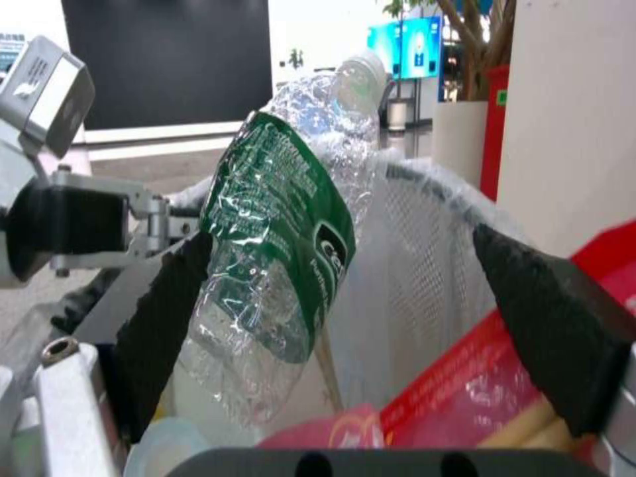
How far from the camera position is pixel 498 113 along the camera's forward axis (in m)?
1.233

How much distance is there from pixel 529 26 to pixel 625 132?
365 millimetres

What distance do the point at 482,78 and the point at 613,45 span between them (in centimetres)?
79.9

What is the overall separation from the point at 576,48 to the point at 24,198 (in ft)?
3.786

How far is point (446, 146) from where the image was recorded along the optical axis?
1492mm

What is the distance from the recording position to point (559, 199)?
90.6 centimetres

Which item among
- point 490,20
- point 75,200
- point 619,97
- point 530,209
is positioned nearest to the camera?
point 75,200

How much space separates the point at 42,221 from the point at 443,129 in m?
1.575

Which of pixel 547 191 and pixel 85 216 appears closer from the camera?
pixel 85 216

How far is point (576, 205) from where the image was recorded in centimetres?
86.9

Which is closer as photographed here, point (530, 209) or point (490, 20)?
point (530, 209)

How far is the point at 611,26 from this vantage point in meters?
0.782

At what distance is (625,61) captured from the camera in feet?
2.498

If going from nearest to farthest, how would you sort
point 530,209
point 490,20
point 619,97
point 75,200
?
point 75,200
point 619,97
point 530,209
point 490,20

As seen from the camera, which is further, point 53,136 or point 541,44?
point 541,44

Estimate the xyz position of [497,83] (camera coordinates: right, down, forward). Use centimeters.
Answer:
(70.8, -46.0, 125.1)

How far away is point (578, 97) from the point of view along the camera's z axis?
33.62 inches

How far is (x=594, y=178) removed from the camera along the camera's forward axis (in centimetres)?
82.9

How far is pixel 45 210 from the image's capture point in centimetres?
13.9

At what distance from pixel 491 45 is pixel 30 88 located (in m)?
1.794

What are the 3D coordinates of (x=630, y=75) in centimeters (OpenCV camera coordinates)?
(74.3, -29.1, 75.5)

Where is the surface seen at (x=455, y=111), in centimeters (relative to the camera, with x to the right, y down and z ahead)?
(62.4, -43.4, 144.9)

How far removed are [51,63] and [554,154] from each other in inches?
44.04
